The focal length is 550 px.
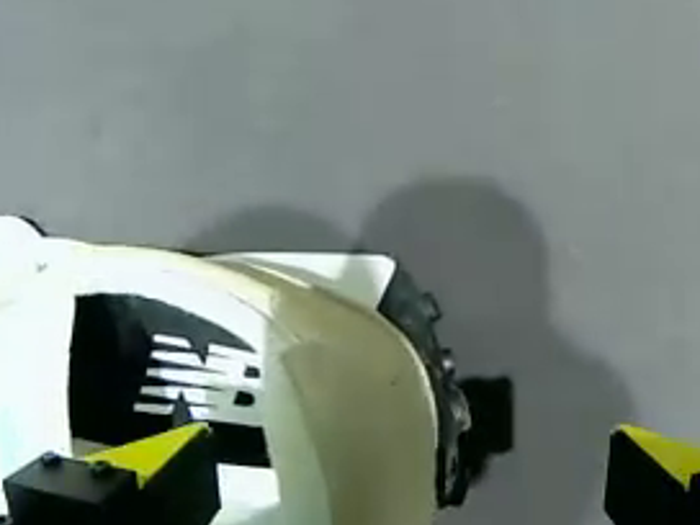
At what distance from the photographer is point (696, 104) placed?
0.611ft

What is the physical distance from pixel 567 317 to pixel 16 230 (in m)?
0.22

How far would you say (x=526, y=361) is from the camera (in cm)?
18.7

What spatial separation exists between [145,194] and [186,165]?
0.02m

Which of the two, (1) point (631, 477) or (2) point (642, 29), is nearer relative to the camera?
(1) point (631, 477)

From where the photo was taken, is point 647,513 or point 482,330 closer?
point 647,513

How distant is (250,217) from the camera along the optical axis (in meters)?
0.19

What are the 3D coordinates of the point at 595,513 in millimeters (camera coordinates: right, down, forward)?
(93, 101, 183)

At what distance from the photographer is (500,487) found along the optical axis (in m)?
0.19

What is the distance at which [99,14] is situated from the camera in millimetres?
200

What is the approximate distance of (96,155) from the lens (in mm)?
198

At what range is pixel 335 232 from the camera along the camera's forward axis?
0.631ft

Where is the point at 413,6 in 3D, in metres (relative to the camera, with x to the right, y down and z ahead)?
(0.022, -0.099, 0.194)

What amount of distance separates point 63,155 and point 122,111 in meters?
0.03

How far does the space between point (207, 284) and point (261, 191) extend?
0.09 metres

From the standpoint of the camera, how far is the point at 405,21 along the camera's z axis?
19.4 centimetres

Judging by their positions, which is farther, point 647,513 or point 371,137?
point 371,137

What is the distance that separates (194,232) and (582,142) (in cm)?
14.9

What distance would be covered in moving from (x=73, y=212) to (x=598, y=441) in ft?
0.73

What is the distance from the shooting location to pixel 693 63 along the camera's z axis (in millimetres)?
187

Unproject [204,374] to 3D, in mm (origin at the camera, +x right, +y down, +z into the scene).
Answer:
(-44, 33, 158)
